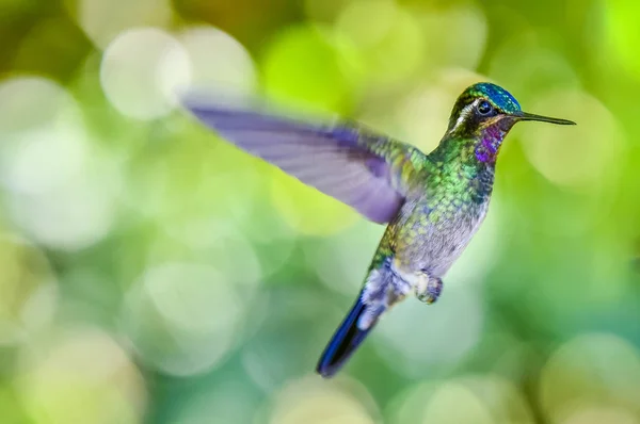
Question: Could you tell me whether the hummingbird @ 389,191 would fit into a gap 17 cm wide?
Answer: Yes

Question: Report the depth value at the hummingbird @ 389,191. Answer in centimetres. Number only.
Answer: 30.5

